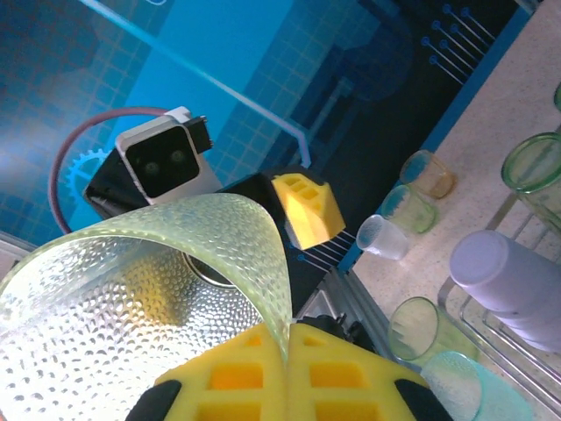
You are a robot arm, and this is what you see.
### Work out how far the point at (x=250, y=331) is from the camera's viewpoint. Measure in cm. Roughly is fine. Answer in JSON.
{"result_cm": 8}

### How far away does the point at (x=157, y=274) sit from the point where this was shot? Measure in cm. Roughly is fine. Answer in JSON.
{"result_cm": 15}

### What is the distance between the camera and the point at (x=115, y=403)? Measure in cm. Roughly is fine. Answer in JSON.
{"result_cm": 12}

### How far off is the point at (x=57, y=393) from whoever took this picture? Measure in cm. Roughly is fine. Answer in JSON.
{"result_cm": 11}

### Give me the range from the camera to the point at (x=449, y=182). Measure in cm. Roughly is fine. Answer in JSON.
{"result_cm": 62}

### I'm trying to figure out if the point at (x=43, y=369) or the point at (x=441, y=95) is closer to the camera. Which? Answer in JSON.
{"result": "point at (x=43, y=369)"}

